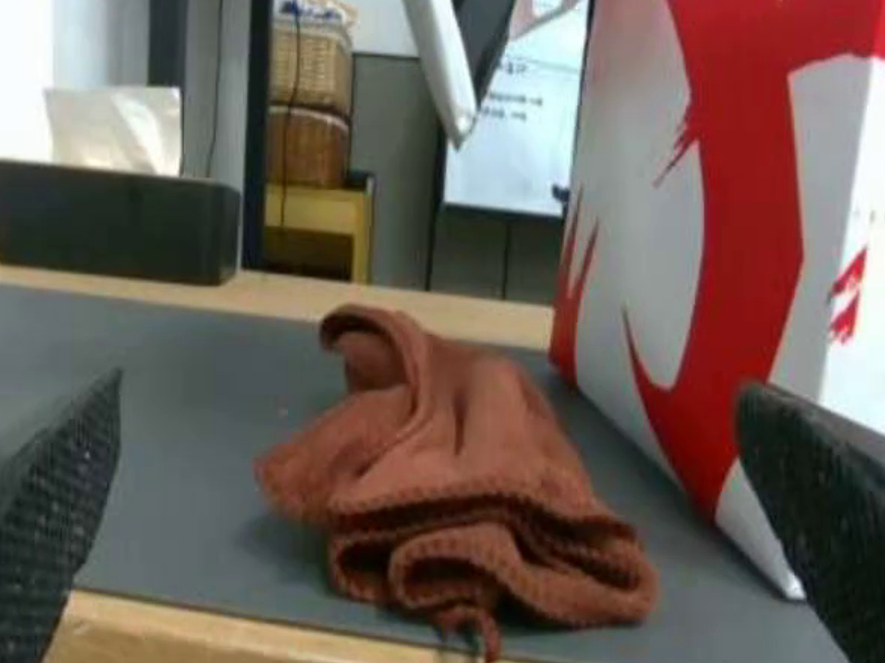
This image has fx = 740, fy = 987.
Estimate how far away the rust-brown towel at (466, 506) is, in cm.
27.9
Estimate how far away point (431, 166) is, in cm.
264.7
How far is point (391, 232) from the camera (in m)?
2.72
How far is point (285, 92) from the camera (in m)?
2.27
